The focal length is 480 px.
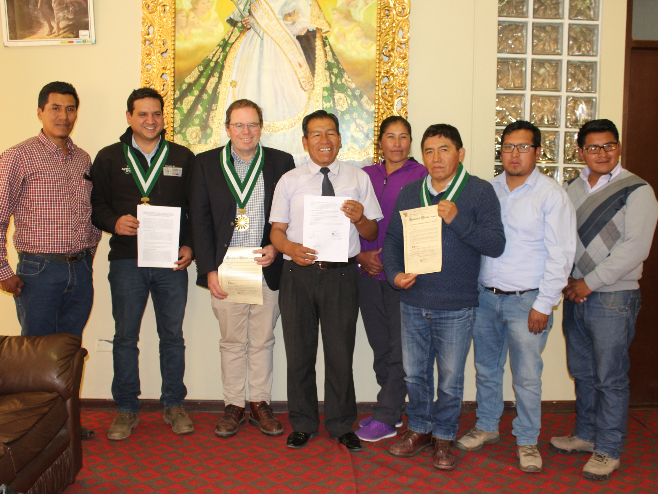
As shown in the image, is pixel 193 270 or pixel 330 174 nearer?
pixel 330 174

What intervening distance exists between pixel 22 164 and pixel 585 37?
3.89 m

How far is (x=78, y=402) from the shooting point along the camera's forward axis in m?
2.47

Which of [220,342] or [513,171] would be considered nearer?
[513,171]

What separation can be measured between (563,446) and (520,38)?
9.18ft

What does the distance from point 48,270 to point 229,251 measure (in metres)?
1.08

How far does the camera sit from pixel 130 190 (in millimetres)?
3016

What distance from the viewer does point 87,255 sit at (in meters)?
3.09

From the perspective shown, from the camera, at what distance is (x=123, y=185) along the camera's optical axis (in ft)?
9.89

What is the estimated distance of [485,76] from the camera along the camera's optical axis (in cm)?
342

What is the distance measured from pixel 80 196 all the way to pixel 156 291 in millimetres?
752

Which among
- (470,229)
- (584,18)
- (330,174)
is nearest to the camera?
(470,229)

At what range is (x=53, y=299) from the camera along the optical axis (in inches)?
115

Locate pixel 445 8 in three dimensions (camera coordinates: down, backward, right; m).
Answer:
(-1.71, -3.40, 0.83)

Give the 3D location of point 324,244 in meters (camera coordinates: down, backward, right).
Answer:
(-0.02, -2.69, -0.03)

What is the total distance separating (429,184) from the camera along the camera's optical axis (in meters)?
2.60

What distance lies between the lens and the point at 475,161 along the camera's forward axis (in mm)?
3444

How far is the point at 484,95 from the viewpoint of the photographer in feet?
11.2

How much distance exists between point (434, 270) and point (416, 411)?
897mm

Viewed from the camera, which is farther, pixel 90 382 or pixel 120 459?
pixel 90 382

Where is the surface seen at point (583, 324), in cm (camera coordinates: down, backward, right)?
(45, -275, 149)

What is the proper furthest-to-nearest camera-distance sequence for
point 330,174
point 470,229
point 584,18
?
point 584,18, point 330,174, point 470,229

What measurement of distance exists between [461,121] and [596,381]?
192 centimetres
